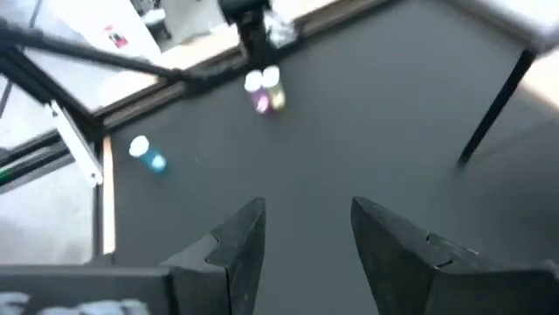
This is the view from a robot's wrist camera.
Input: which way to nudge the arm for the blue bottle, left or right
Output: To line up with the blue bottle, the gripper must shift left.
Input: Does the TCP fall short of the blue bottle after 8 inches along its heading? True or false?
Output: True
